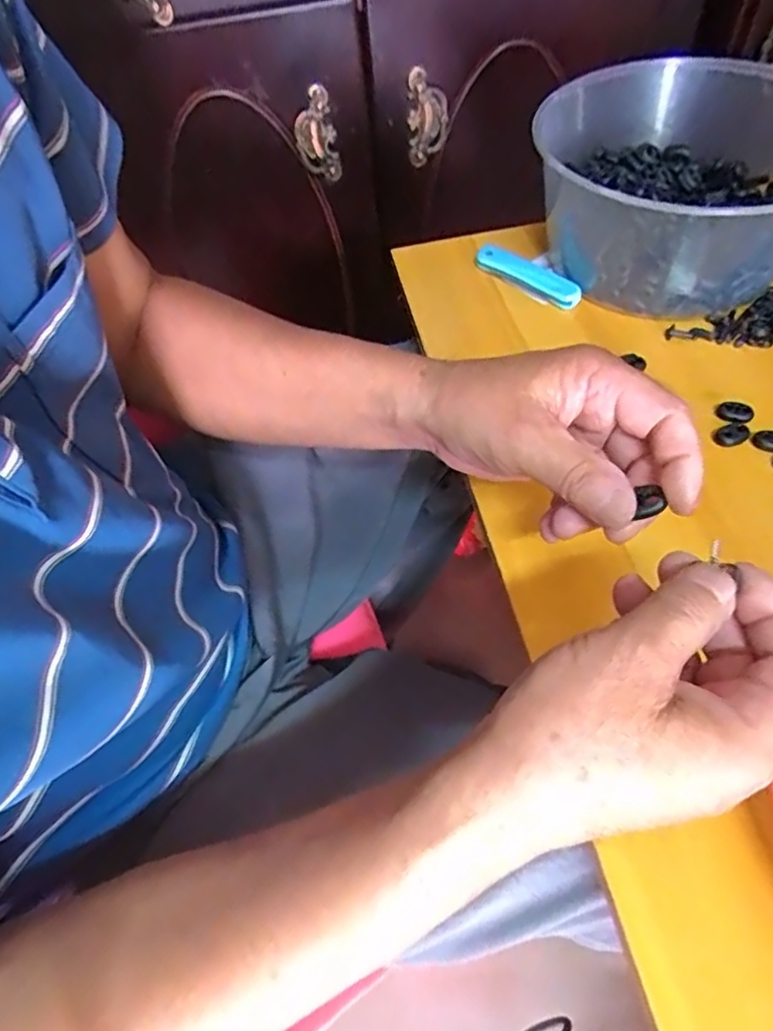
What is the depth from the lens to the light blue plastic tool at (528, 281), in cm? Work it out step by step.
Edges: (478, 251), (580, 301)
Real size across the view: about 9.4 cm
Apparent size = sqrt((580 - 478)^2 + (301 - 251)^2) = 114 px
Focal length: about 610 px
Distance = focal length * real size / apparent size = 610 * 9.4 / 114 = 50.3 cm
